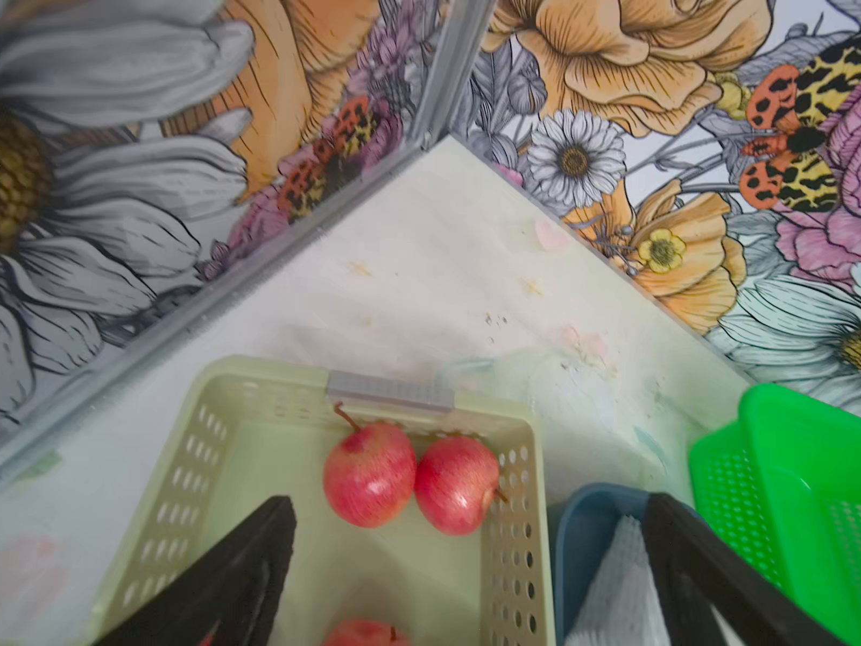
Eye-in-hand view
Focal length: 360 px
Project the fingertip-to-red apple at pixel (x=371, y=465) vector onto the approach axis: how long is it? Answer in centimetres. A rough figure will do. Approximately 10 cm.
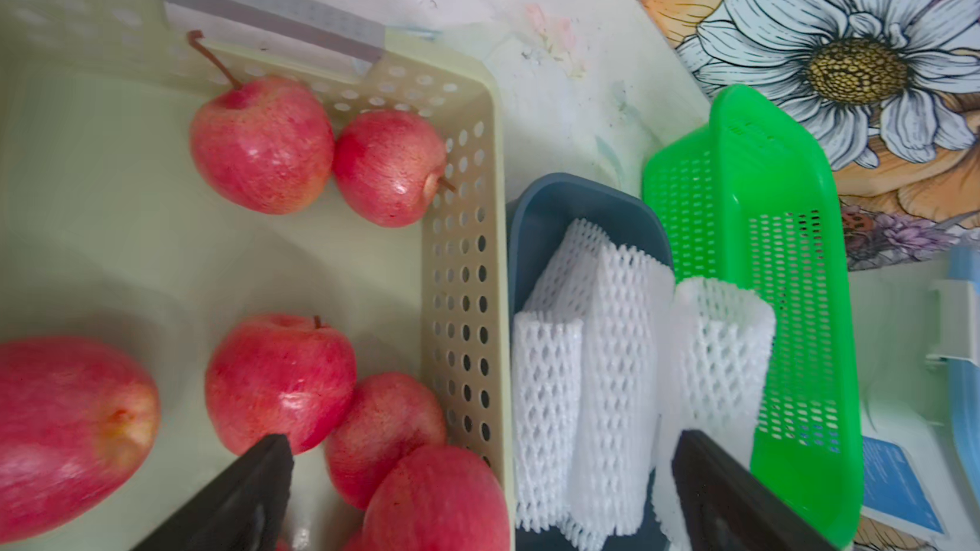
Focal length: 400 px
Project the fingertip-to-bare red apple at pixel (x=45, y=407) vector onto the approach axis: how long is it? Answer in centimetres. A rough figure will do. Approximately 3 cm.
